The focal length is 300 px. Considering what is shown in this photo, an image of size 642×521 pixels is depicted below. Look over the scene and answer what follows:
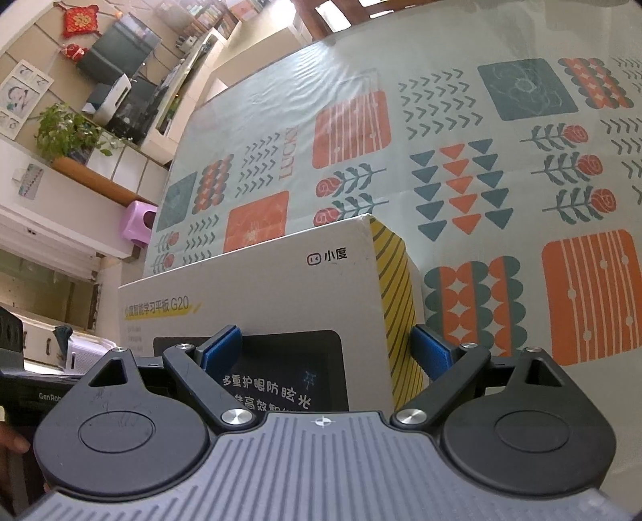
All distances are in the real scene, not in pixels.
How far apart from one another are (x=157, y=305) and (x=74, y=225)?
2.234 m

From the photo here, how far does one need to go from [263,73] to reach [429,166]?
43.1cm

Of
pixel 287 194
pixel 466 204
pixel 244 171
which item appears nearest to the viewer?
pixel 466 204

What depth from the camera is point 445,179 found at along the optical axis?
26.0 centimetres

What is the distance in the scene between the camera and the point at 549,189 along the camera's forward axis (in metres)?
0.204

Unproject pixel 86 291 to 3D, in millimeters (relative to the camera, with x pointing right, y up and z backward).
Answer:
(-2724, -410, -2575)

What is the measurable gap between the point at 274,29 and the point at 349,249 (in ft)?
7.128

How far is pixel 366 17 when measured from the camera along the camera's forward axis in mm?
522

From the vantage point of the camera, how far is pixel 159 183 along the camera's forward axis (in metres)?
2.219

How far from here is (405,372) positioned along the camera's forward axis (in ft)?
0.381

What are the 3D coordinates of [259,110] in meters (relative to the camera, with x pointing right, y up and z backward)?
(-0.112, 0.250, -0.460)

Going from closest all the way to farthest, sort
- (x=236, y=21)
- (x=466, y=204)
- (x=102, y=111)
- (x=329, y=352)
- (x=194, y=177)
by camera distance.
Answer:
(x=329, y=352) < (x=466, y=204) < (x=194, y=177) < (x=102, y=111) < (x=236, y=21)

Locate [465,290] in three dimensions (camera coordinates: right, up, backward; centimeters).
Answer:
(11.4, -2.8, -22.2)

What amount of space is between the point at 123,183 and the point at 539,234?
248.2 cm

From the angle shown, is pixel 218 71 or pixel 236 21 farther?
pixel 236 21

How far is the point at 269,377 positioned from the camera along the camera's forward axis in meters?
0.127

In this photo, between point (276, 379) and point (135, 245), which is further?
point (135, 245)

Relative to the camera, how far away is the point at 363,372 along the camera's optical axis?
0.109 meters

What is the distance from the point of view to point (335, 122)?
357mm

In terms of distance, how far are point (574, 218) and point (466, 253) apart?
0.356 feet

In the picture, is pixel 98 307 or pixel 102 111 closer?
pixel 102 111

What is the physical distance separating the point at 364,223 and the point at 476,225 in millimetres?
161

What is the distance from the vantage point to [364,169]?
0.310 meters
